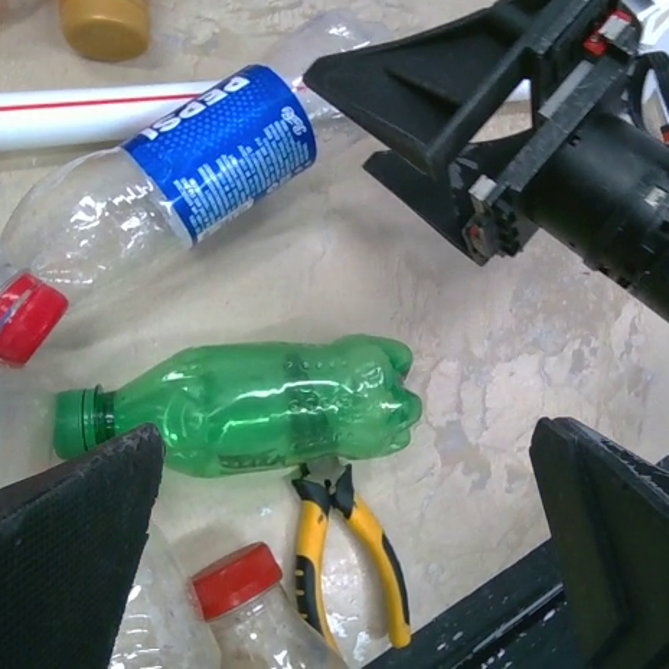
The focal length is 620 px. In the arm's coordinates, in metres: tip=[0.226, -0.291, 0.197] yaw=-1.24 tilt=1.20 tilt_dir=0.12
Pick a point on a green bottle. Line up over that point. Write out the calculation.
Green bottle: at (266, 405)
Going straight down, the gripper lands at: (210, 467)
Gap right in the picture ≈ 0.019 m
Gap up in the picture ≈ 0.026 m
Picture right, in the arm's axes = (cos(yaw), sin(yaw)) = (cos(-1.24), sin(-1.24)) = (0.325, -0.946)
Picture up, in the arm's axes = (-sin(yaw), cos(yaw)) = (0.946, 0.325)
Move = gap right × picture right + gap up × picture up = 0.019 × (0.325, -0.946) + 0.026 × (0.946, 0.325) = (0.031, -0.010) m
New position = tip + move = (0.226, -0.291) + (0.031, -0.010) = (0.257, -0.301) m
Distance to move = √(0.031² + (-0.010)²) = 0.033 m
Lined up before the move (within 0.02 m)? 0.033 ≥ 0.02, so no
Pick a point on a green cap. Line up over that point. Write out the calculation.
Green cap: at (78, 420)
Going straight down, the gripper lands at: (210, 467)
Gap right in the picture ≈ -0.053 m
Gap up in the picture ≈ 0.017 m
Picture right, in the arm's axes = (cos(yaw), sin(yaw)) = (cos(-1.24), sin(-1.24)) = (0.325, -0.946)
Picture up, in the arm's axes = (-sin(yaw), cos(yaw)) = (0.946, 0.325)
Move = gap right × picture right + gap up × picture up = -0.053 × (0.325, -0.946) + 0.017 × (0.946, 0.325) = (-0.001, 0.056) m
New position = tip + move = (0.226, -0.291) + (-0.001, 0.056) = (0.225, -0.235) m
Distance to move = √((-0.001)² + 0.056²) = 0.056 m
Lined up before the move (within 0.02 m)? 0.056 ≥ 0.02, so no
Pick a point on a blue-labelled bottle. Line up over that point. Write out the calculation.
Blue-labelled bottle: at (137, 199)
Going straight down, the gripper lands at: (210, 467)
Gap right in the picture ≈ -0.045 m
Gap up in the picture ≈ 0.109 m
Picture right, in the arm's axes = (cos(yaw), sin(yaw)) = (cos(-1.24), sin(-1.24)) = (0.325, -0.946)
Picture up, in the arm's axes = (-sin(yaw), cos(yaw)) = (0.946, 0.325)
Move = gap right × picture right + gap up × picture up = -0.045 × (0.325, -0.946) + 0.109 × (0.946, 0.325) = (0.088, 0.078) m
New position = tip + move = (0.226, -0.291) + (0.088, 0.078) = (0.314, -0.213) m
Distance to move = √(0.088² + 0.078²) = 0.118 m
Lined up before the move (within 0.02 m)? 0.118 ≥ 0.02, so no
